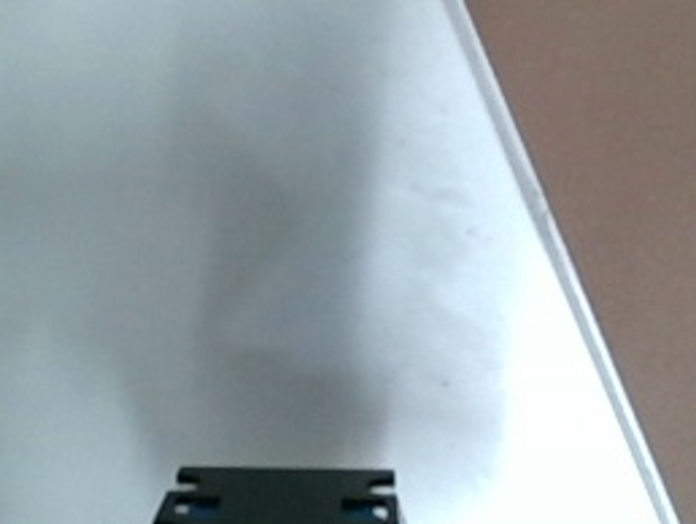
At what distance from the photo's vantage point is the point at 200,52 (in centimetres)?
22.6

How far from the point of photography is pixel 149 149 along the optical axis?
22.7 centimetres

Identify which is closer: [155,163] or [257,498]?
[257,498]

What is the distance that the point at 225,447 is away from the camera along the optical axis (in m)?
0.232

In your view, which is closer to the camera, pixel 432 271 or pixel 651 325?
pixel 432 271

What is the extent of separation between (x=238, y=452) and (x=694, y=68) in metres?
0.160

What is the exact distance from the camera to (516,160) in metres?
0.280

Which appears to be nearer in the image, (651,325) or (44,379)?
(44,379)

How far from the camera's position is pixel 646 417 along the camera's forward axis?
0.930ft

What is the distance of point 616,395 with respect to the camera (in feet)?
0.896

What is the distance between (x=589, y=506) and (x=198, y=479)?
0.123 m

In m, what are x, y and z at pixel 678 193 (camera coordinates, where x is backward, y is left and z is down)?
(-0.283, -0.090, -0.019)

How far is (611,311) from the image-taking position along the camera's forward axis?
28.5 centimetres

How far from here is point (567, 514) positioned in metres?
0.248

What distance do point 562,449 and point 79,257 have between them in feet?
0.392

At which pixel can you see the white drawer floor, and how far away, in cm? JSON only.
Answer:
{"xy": [31, 190], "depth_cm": 22.8}

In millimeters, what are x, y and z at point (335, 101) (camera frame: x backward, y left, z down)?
(-227, 3, -35)

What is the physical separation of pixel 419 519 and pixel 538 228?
7.7 cm
